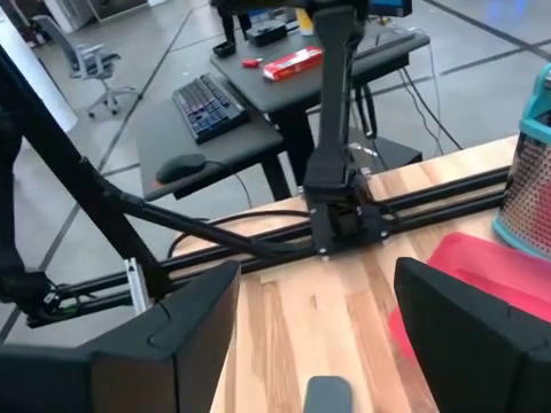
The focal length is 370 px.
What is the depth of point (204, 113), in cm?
106.2
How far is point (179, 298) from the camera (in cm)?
7.6
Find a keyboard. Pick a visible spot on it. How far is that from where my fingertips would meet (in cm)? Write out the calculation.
Where the fingertips would meet: pixel (319, 272), depth ≈ 10.9 cm
Keyboard: pixel (209, 109), depth ≈ 106.1 cm
Forward = object depth − fingertip depth = 106.1 − 10.9 = 95.2 cm
Right of the fingertips ≈ -22.1 cm
Down from the fingertips ≈ -30.2 cm
Distance = √(forward² + right² + down²) = √(95.2² + (-22.1)² + (-30.2)²) = 102.3 cm
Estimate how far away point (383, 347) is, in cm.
50.5
